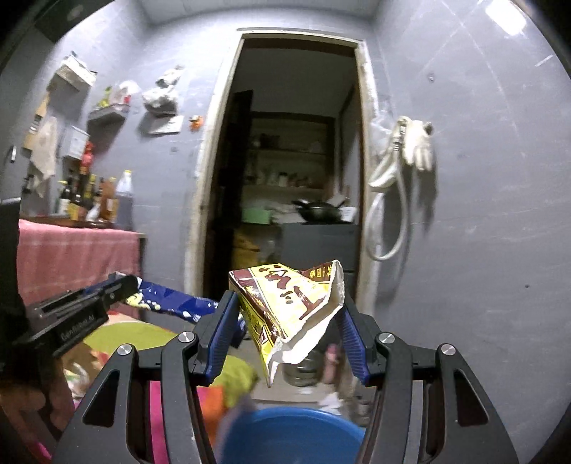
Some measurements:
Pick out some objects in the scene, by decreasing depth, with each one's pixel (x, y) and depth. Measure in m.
black wok: [321, 212]; 1.382 m
pink bottle: [331, 363]; 0.963 m
white plastic bag: [171, 76]; 0.736 m
white plastic bag: [158, 101]; 0.718 m
white hose: [370, 246]; 0.704 m
clear plastic bottle: [124, 195]; 0.656 m
white glove: [417, 152]; 0.545 m

